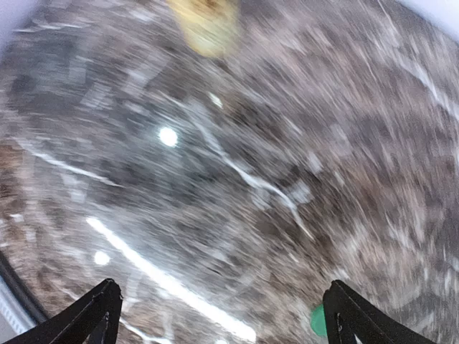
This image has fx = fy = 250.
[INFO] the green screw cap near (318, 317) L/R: right
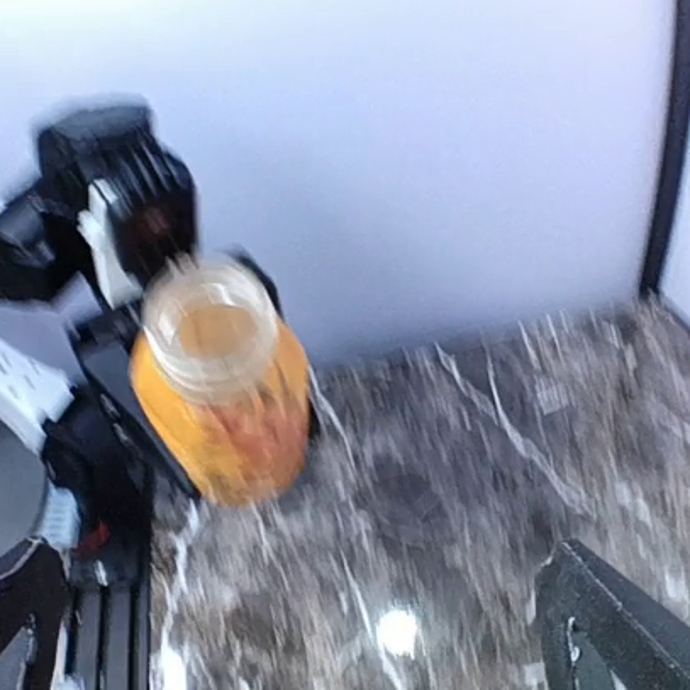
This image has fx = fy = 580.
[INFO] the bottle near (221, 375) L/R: left
